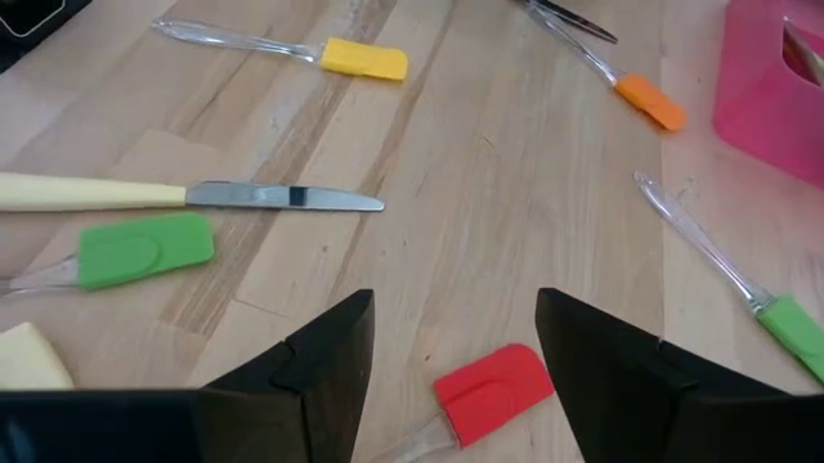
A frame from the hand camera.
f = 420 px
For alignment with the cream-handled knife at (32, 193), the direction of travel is left.
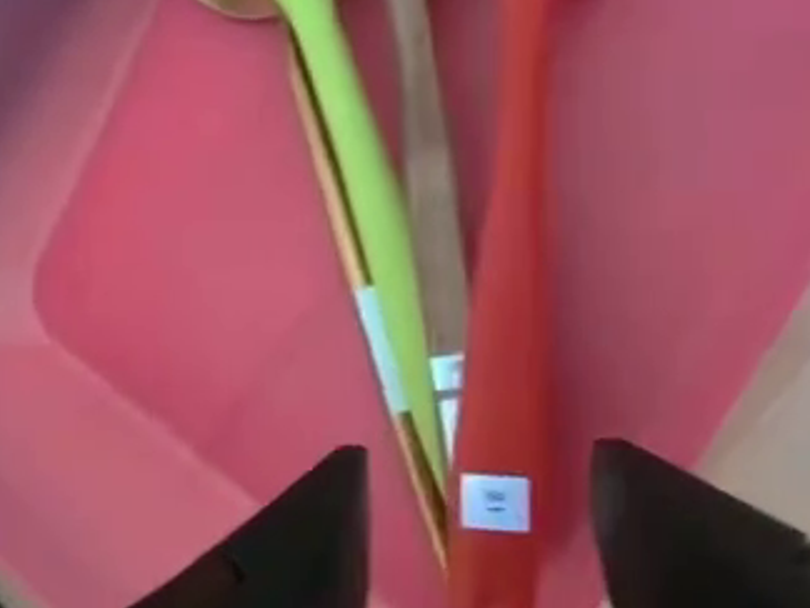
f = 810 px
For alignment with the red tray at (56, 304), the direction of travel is left.
